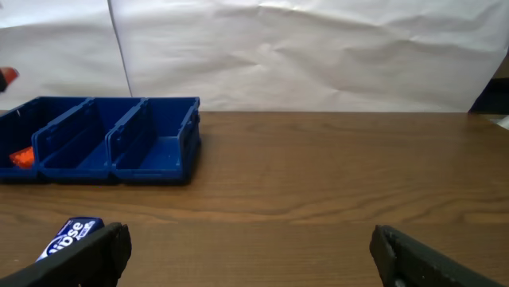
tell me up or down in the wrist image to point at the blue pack Down.
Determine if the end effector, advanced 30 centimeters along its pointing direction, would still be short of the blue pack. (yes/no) No.
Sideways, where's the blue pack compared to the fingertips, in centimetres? 18 centimeters left.
